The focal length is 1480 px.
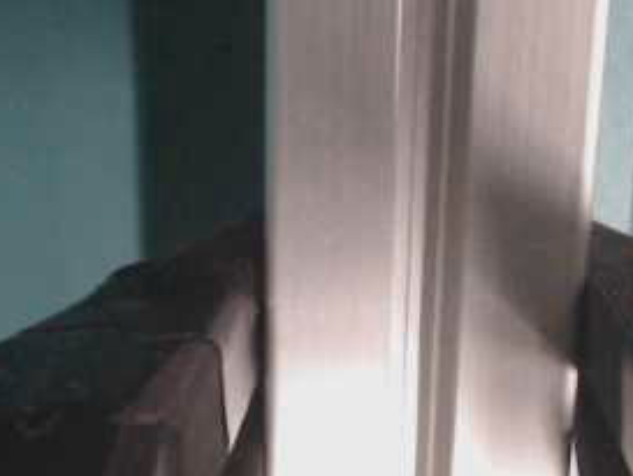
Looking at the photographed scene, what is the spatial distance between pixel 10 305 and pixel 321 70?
8.6 cm

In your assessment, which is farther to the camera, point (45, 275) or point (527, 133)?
point (45, 275)

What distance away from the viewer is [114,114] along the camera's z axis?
19.4 centimetres

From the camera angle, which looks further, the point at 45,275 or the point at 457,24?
the point at 45,275

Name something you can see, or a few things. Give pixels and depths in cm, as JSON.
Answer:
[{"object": "rail", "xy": [427, 42], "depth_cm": 13.3}]

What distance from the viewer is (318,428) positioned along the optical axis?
141 mm

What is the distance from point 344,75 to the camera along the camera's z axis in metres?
0.13

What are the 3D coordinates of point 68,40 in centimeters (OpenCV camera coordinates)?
(-3.2, -2.5, 19.1)

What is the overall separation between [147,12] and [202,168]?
22mm

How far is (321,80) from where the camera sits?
0.435ft

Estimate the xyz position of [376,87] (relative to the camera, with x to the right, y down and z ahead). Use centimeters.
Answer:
(0.5, -1.4, 13.2)

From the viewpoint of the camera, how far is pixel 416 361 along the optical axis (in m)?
0.14

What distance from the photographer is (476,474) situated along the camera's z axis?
14.1cm

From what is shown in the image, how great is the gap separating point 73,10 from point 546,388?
85 millimetres

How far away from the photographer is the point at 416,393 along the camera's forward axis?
0.467ft

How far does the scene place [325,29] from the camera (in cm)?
13.1

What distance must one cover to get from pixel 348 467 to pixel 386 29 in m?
0.04
